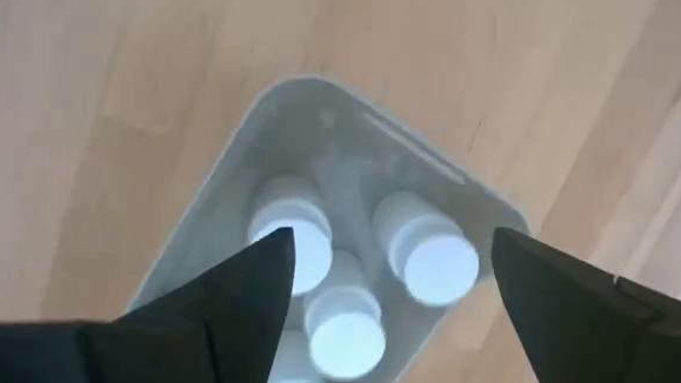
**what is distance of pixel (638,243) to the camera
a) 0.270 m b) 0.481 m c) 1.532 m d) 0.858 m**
a) 0.270 m

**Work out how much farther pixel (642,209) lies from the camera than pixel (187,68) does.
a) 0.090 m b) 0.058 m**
b) 0.058 m

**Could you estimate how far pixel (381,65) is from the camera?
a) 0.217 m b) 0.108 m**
a) 0.217 m

